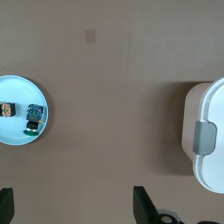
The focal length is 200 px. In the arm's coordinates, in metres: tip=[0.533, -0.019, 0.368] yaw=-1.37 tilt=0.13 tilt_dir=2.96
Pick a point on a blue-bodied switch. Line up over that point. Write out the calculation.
Blue-bodied switch: pixel (34, 120)
Going straight down, the gripper lands at: (90, 107)
Error right in the image ≈ -0.142 m
Error up in the image ≈ -0.024 m
Image right, in the arm's axes = (cos(yaw), sin(yaw)) = (cos(-1.37), sin(-1.37)) = (0.199, -0.980)
Image up, in the arm's axes = (-sin(yaw), cos(yaw)) = (0.980, 0.199)
Move = error right * image right + error up * image up = -0.142 * (0.199, -0.980) + (-0.024) * (0.980, 0.199) = (-0.052, 0.134) m
Target = tip + move = (0.533, -0.019) + (-0.052, 0.134) = (0.481, 0.115) m
Length of the move = sqrt((-0.052)^2 + 0.134^2) = 0.144 m
Lined up before moving (within 0.02 m)? 0.144 >= 0.02, so no
